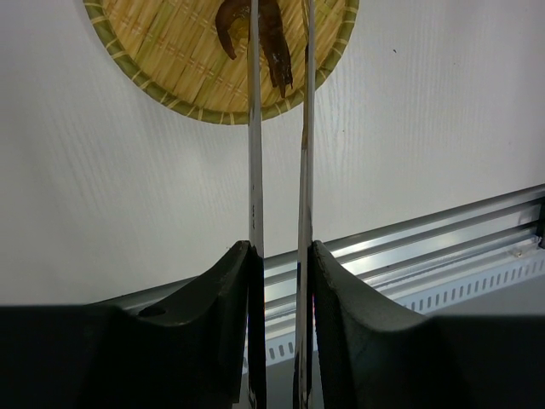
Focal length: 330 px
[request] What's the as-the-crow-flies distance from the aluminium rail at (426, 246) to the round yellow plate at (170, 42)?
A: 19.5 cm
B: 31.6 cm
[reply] B
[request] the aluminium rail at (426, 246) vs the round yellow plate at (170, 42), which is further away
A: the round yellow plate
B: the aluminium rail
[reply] B
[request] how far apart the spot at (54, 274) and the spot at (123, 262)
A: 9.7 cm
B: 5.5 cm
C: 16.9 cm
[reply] B
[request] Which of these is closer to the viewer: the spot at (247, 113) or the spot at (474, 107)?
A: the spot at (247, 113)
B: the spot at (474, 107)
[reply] A
